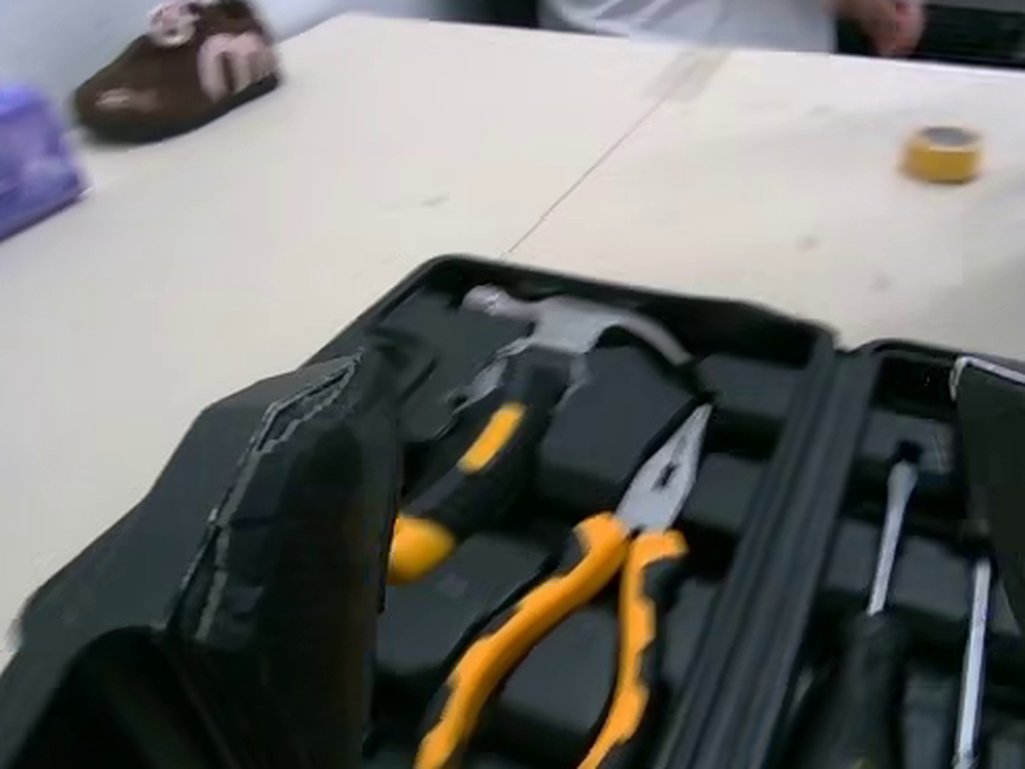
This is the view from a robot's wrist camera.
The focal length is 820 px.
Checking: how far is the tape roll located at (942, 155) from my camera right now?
49.8 centimetres
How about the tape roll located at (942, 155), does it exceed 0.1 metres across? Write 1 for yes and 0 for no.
0
